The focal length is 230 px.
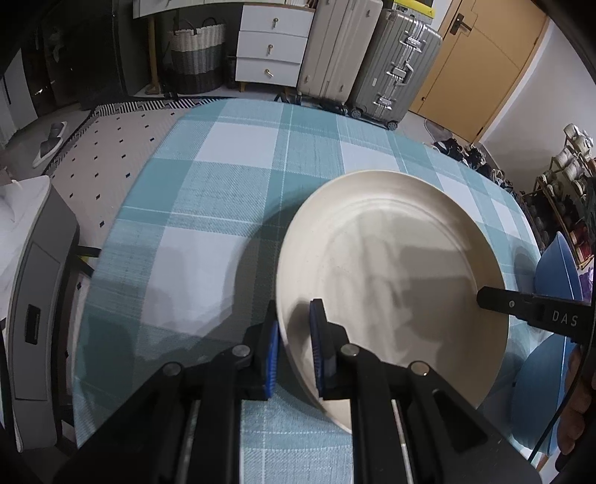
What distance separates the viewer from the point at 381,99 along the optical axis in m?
1.035

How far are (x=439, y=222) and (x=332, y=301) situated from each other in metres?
0.129

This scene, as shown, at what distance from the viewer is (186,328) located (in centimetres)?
12.8

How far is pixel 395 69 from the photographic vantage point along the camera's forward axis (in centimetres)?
84.9

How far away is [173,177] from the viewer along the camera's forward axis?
0.180m

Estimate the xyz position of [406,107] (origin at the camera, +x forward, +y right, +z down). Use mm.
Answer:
(1063, 655, -826)

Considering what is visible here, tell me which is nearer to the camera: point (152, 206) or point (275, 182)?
point (152, 206)

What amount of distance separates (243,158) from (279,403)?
20.6 centimetres

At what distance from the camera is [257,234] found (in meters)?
0.170

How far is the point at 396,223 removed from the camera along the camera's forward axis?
17.6cm

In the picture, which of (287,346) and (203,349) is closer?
(287,346)

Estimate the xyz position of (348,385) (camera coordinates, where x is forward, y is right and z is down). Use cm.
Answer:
(6.5, 1.8, 4.6)

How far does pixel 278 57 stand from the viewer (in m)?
0.885

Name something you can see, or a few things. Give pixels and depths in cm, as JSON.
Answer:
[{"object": "large cream plate", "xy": [395, 275], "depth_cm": 15.9}, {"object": "teal checked tablecloth", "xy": [223, 208], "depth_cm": 17.5}]

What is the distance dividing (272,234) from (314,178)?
75mm

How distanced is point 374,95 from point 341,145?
3.699 ft

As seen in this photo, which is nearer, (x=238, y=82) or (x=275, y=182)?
(x=275, y=182)

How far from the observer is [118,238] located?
14.3 centimetres
